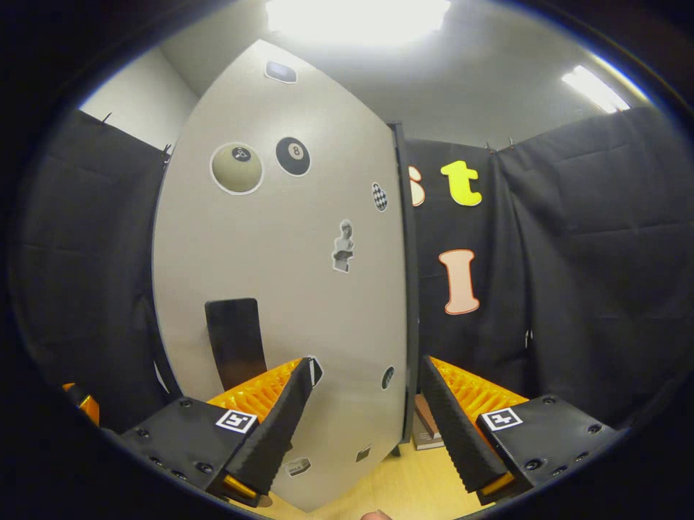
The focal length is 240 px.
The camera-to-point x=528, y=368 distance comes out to 634 mm.
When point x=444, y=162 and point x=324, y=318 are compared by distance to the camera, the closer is point x=324, y=318.
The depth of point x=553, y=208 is 624 mm.
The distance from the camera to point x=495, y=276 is 807 mm.
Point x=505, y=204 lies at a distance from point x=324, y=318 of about 1023 mm.
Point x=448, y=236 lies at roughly 842 mm from the camera.
